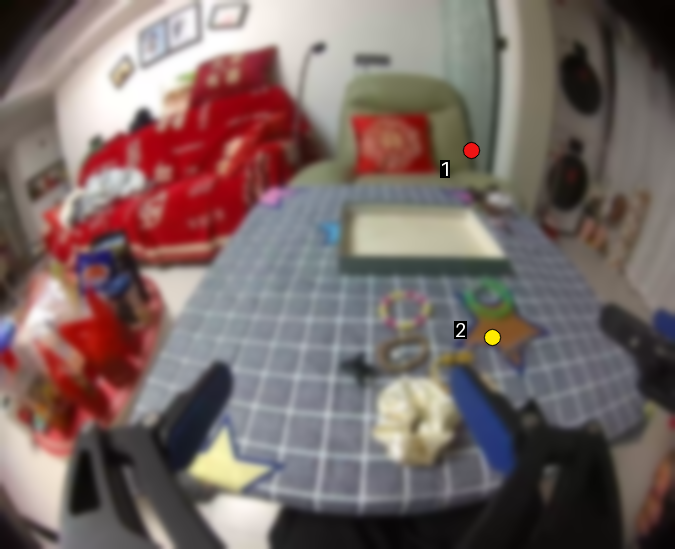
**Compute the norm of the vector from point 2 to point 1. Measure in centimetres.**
144.2

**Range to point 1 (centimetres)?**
126.4

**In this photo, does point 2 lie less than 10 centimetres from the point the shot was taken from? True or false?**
False

